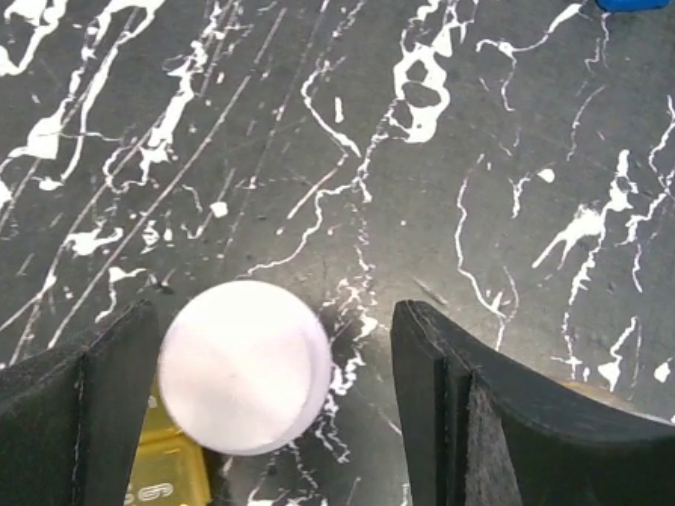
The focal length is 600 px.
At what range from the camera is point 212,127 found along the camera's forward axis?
24.5 centimetres

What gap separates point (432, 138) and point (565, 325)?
9.3cm

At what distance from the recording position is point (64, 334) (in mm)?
230

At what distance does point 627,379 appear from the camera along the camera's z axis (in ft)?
0.789

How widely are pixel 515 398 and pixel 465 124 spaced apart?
0.608ft

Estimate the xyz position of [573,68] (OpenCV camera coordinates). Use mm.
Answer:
(101, -79, 257)

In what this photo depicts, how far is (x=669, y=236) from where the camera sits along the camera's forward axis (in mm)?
249

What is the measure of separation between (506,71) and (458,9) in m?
0.034

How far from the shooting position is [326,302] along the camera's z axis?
23.8cm

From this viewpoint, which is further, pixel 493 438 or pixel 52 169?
pixel 52 169

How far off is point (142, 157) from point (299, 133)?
6.6cm

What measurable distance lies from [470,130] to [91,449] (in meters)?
0.200

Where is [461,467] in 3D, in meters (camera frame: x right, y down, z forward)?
(0.019, 0.032, 0.091)

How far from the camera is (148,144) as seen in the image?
0.243 m

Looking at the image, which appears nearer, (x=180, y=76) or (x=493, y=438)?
(x=493, y=438)

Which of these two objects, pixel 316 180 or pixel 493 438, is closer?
pixel 493 438

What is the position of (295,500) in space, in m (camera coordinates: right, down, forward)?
(-0.016, 0.095, 0.227)

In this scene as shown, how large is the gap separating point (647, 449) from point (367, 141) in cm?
21.1

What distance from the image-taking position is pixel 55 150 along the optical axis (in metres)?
0.240

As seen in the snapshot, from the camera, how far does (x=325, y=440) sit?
231 mm

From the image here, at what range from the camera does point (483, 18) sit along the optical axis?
0.847 ft
